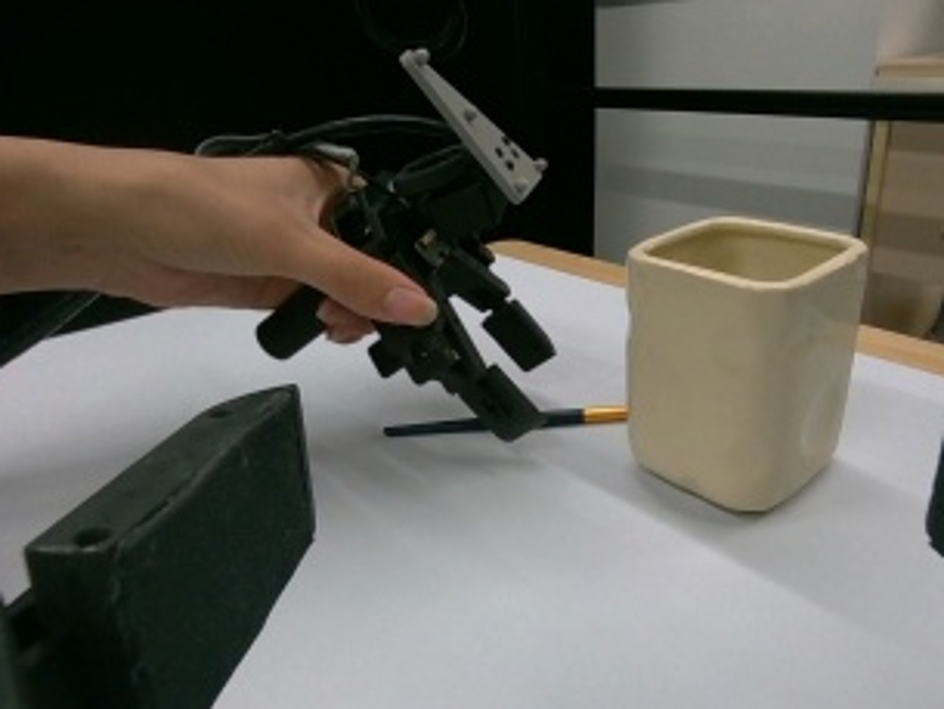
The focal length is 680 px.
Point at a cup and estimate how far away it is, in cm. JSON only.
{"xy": [744, 360], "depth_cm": 25.0}
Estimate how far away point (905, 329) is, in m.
1.763
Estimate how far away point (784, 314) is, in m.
0.241
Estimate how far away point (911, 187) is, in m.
1.354
